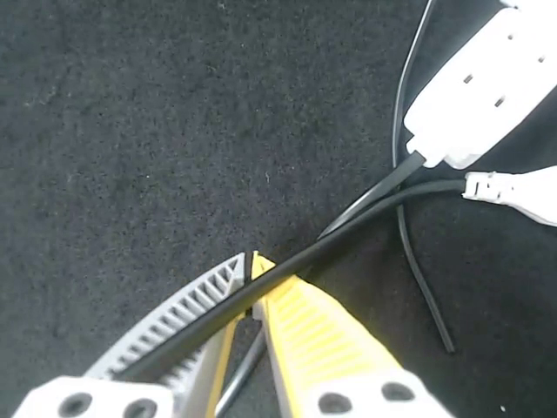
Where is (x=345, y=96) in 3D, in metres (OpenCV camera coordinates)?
(0.029, -0.041, 0.150)

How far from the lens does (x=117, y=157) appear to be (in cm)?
15.4

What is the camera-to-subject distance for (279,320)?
10.1cm

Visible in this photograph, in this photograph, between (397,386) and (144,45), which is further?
(144,45)

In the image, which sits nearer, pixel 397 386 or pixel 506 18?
pixel 397 386

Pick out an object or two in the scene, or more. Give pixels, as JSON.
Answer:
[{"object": "thin black cable", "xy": [365, 218]}]

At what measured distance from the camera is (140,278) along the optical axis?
14.4 cm

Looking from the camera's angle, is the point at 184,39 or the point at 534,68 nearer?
the point at 534,68

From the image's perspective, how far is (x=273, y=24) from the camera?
6.22 inches

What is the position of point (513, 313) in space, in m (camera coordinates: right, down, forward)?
(0.081, 0.036, 0.131)

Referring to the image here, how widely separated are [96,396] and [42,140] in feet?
0.401

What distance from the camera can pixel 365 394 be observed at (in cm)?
7.2

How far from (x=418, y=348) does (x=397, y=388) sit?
6.4 centimetres

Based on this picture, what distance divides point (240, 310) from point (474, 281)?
3.26 inches

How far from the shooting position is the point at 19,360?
143mm

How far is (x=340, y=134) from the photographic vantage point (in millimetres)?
147

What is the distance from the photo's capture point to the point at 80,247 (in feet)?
0.487

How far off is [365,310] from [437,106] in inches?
2.84
